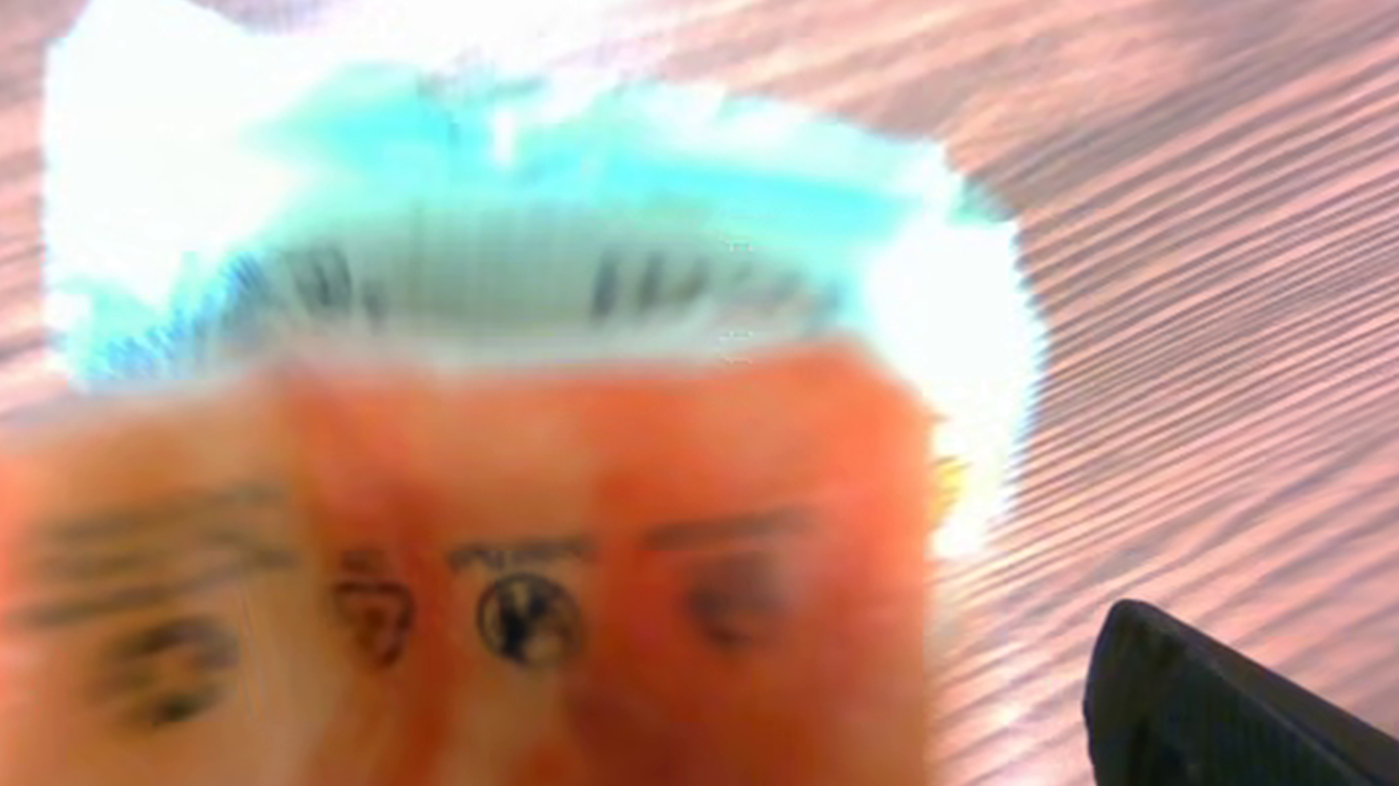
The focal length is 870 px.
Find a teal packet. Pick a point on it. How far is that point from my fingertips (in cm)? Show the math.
Where the fingertips would meet: pixel (576, 657), depth ≈ 9.5 cm
Teal packet: pixel (308, 196), depth ≈ 16.1 cm
Ahead = object depth − fingertip depth = 16.1 − 9.5 = 6.6 cm
Right of the fingertips ≈ -5.0 cm
Down from the fingertips ≈ -6.2 cm
Straight-line distance = √(ahead² + right² + down²) = √(6.6² + (-5.0)² + (-6.2)²) = 10.3 cm
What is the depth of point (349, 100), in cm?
16.0
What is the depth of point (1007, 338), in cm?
18.0
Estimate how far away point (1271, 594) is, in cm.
19.4
